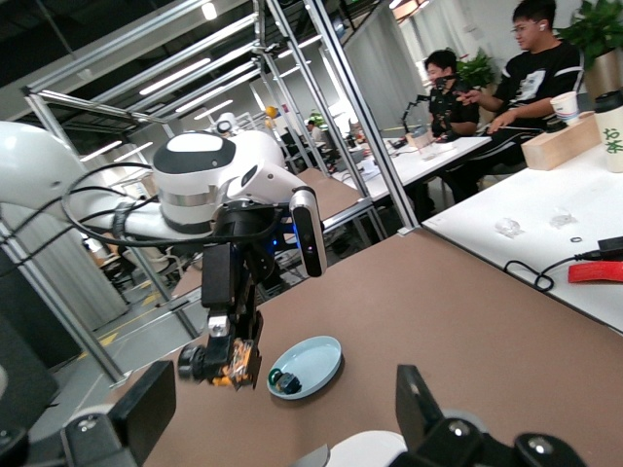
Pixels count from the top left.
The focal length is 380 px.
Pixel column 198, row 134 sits 0.488 meters from the camera.
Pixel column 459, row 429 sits 0.102 meters from the camera.
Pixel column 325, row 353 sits 0.874 meters from the camera.
